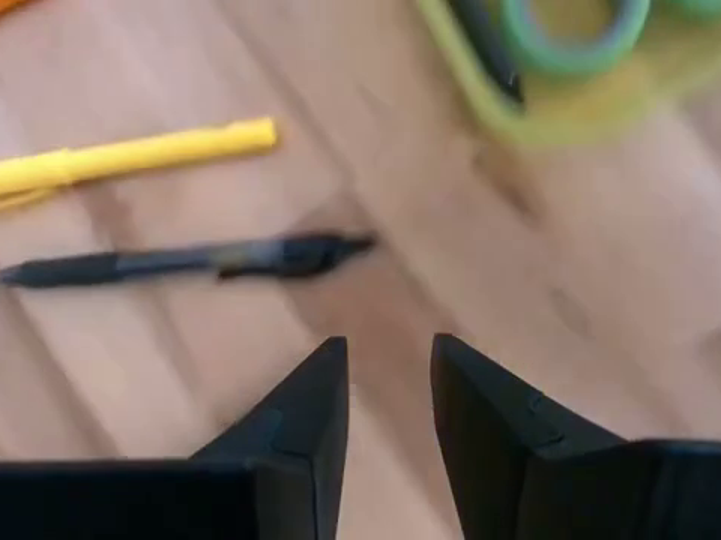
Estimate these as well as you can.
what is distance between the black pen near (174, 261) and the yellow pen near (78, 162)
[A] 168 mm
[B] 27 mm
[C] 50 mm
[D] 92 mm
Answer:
[C] 50 mm
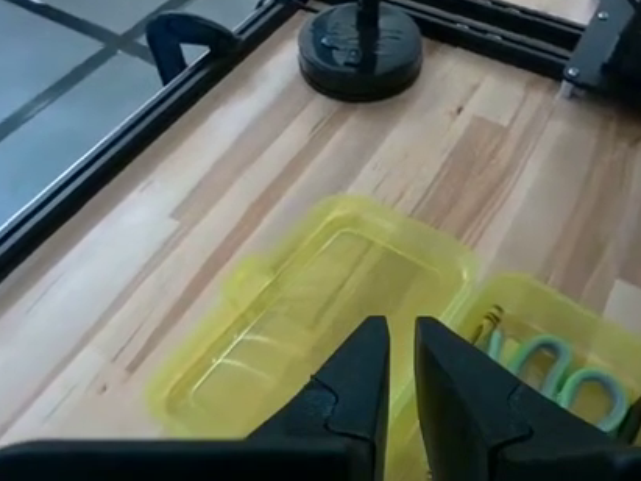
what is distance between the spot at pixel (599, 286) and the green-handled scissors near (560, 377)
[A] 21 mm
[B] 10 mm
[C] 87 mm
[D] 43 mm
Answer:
[C] 87 mm
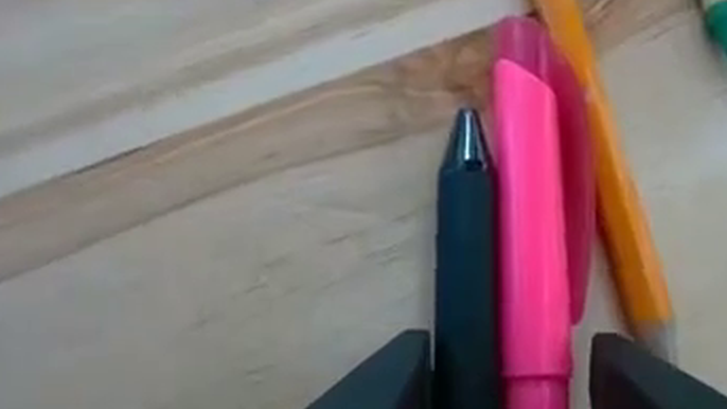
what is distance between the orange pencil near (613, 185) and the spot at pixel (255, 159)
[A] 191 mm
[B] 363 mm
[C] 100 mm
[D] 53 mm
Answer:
[D] 53 mm
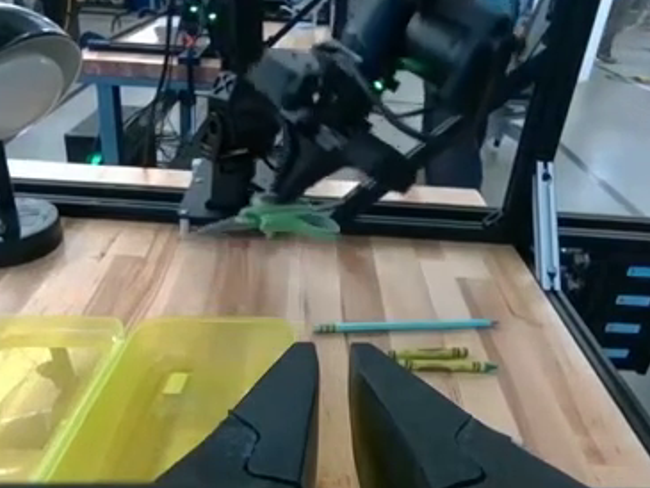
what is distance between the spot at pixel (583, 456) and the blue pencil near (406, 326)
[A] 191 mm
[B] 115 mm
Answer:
[A] 191 mm
